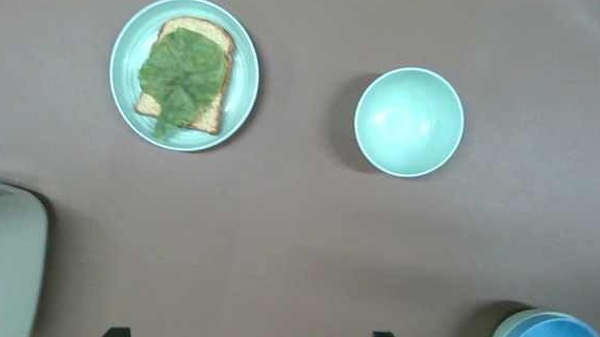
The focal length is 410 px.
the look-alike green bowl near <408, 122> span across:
133 mm.
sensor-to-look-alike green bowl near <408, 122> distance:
546 mm.
